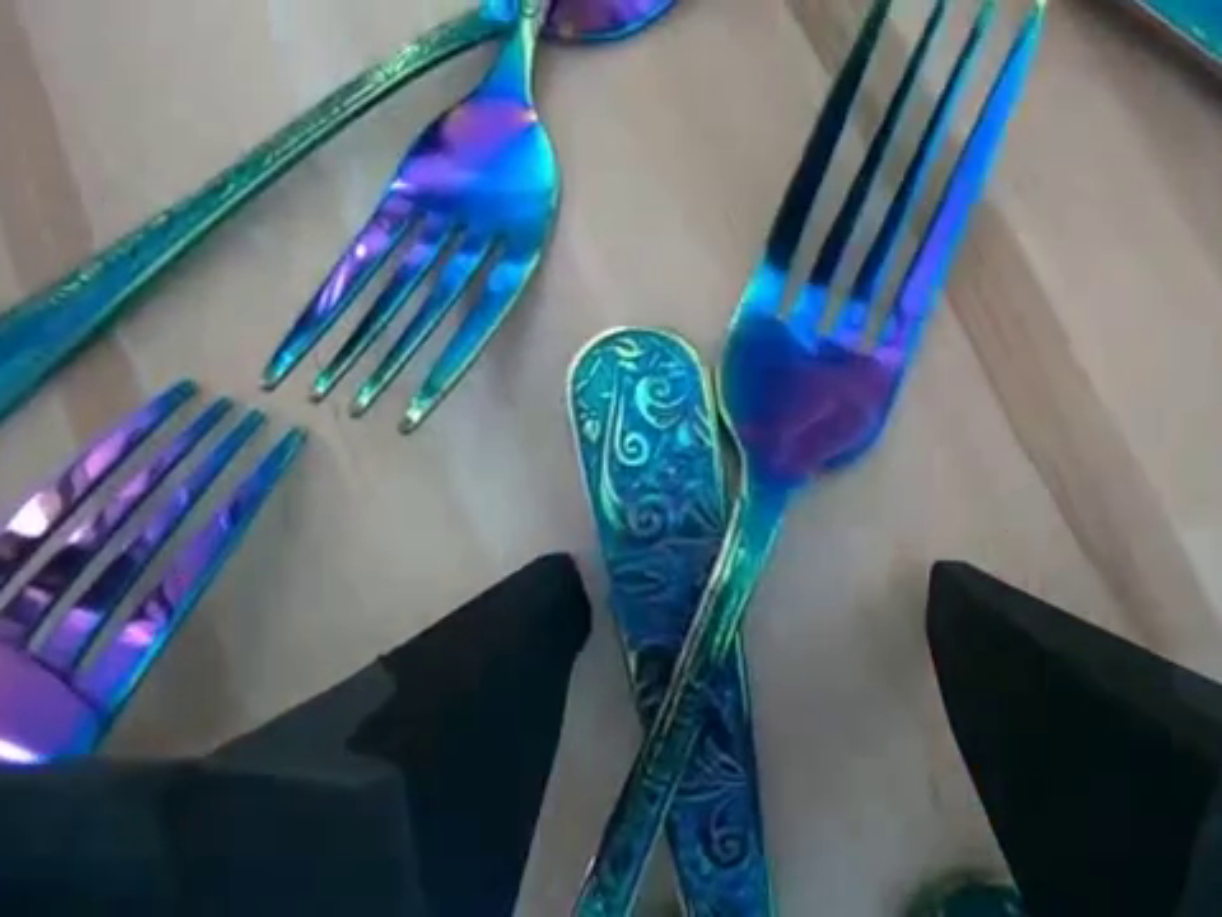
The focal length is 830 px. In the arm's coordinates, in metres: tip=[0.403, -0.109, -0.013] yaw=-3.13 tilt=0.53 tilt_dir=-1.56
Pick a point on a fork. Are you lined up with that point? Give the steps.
Fork: at (823, 383)
Where the gripper would land: (757, 596)
Gap right in the image ≈ 0.008 m
Gap up in the image ≈ 0.026 m
Image right, in the arm's axes = (cos(yaw), sin(yaw)) = (cos(-3.13), sin(-3.13)) = (-1.000, -0.012)
Image up, in the arm's axes = (-sin(yaw), cos(yaw)) = (0.012, -1.000)
Move = gap right × image right + gap up × image up = 0.008 × (-1.000, -0.012) + 0.026 × (0.012, -1.000) = (-0.008, -0.026) m
Target = tip + move = (0.403, -0.109) + (-0.008, -0.026) = (0.395, -0.135) m
Distance to move = √((-0.008)² + (-0.026)²) = 0.027 m
Lined up (within 0.02 m)? 0.027 ≥ 0.02, so no
